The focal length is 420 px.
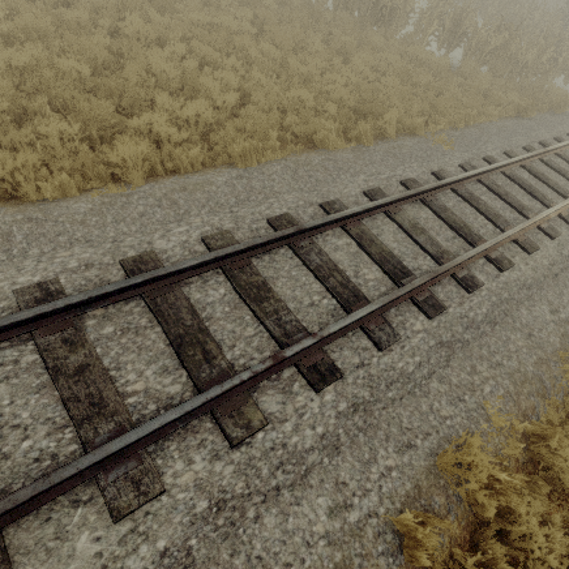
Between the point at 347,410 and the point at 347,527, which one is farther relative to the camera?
the point at 347,410

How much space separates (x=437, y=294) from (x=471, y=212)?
267 cm

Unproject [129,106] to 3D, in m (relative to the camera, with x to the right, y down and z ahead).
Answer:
(-2.88, -3.38, 8.02)

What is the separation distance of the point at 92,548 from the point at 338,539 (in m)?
1.98

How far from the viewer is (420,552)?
148 inches

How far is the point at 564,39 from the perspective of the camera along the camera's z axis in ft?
60.2

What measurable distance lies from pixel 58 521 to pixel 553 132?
1462 centimetres

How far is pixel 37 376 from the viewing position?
13.1ft

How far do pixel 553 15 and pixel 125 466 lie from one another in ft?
96.7

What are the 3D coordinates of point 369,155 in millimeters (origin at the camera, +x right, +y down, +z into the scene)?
(1795, -2681, 8422)

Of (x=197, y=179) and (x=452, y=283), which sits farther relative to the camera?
(x=197, y=179)

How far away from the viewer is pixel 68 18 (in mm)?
9348

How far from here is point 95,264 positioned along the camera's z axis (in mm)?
4937

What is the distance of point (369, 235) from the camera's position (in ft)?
20.9

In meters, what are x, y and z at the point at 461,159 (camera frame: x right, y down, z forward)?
(4.02, -2.84, 9.02)

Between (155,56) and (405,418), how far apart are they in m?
8.09

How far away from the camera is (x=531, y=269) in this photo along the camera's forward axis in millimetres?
6959

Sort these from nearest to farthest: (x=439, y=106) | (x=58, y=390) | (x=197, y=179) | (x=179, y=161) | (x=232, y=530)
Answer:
1. (x=232, y=530)
2. (x=58, y=390)
3. (x=197, y=179)
4. (x=179, y=161)
5. (x=439, y=106)

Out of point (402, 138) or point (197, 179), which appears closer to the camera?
point (197, 179)

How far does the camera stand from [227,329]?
4763 millimetres

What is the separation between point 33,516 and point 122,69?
28.9ft

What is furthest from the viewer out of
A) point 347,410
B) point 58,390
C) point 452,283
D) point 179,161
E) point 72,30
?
point 72,30

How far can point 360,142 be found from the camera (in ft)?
30.1
